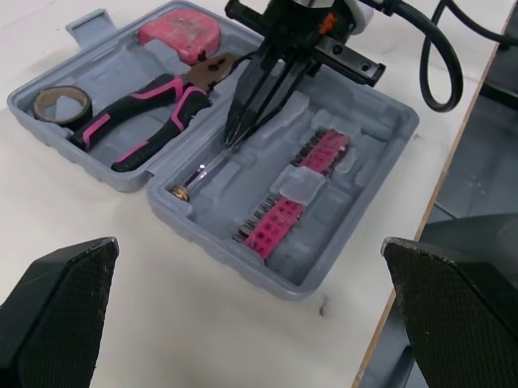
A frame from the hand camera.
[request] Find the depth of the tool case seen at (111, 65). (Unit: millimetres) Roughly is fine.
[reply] 320 mm
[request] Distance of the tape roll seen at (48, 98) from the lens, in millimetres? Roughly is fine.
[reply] 291 mm
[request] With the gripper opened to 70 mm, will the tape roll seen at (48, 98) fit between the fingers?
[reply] yep
